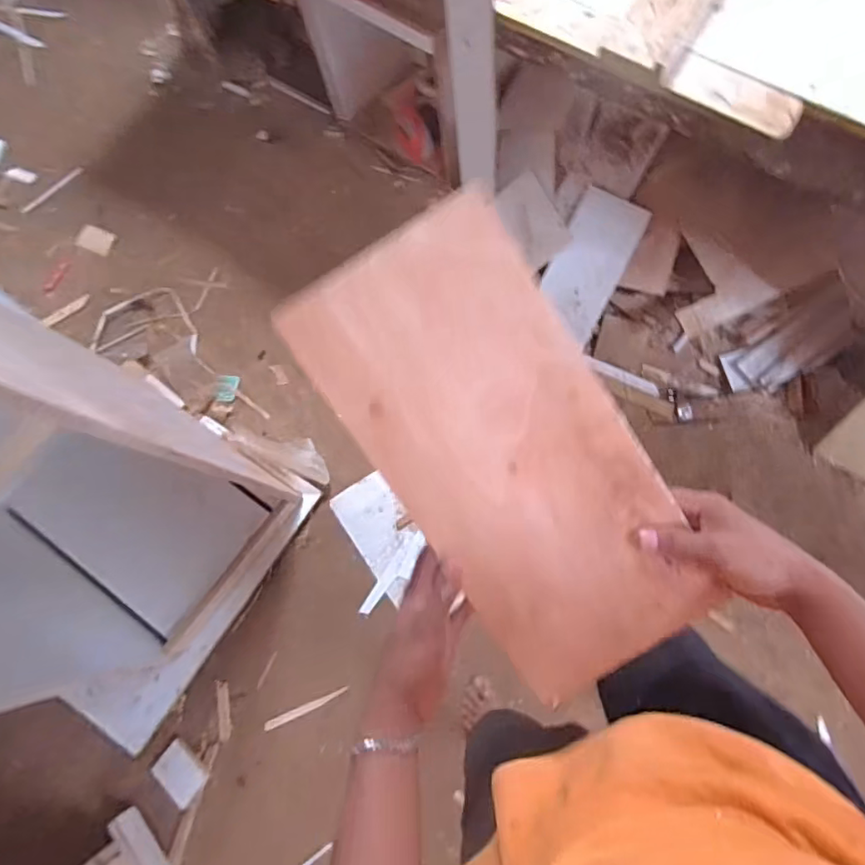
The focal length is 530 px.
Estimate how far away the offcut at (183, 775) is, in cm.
114.5
